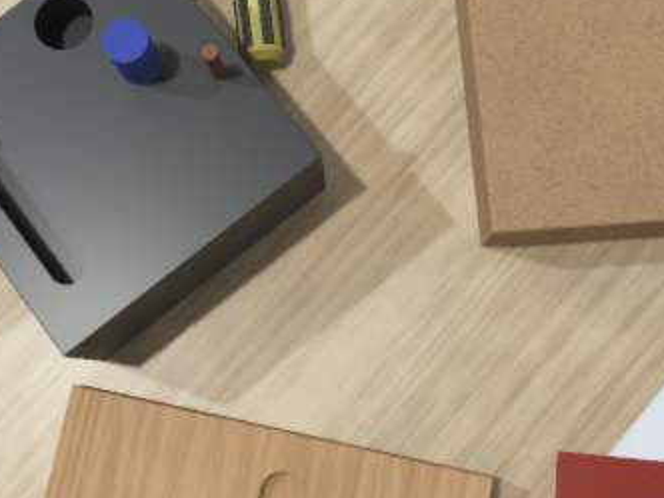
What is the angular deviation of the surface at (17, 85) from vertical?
90°
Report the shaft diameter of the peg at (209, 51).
0.005 metres
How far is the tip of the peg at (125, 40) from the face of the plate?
0.023 metres
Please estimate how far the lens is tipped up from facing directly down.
8°
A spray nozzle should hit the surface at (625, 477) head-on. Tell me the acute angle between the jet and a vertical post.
0°
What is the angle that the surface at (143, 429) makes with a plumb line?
90°
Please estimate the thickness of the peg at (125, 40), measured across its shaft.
0.015 metres
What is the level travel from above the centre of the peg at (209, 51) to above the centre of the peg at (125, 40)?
0.027 metres
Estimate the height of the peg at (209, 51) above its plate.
0.020 metres
